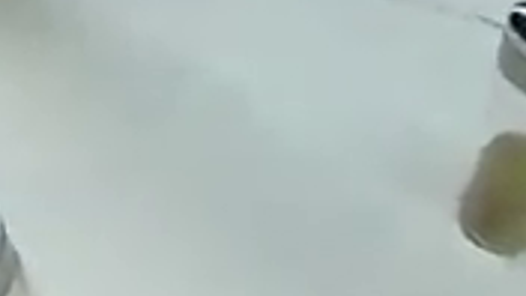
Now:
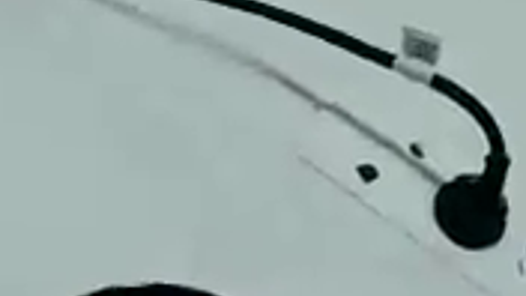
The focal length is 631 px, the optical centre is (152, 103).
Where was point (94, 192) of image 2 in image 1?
[412, 85]
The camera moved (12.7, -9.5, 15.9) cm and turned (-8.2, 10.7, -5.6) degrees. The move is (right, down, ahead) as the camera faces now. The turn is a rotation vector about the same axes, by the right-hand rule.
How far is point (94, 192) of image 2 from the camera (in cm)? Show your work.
In image 1: (412, 85)
Lens distortion: too large to triangulate
Depth by eye ≈ 26.4 cm
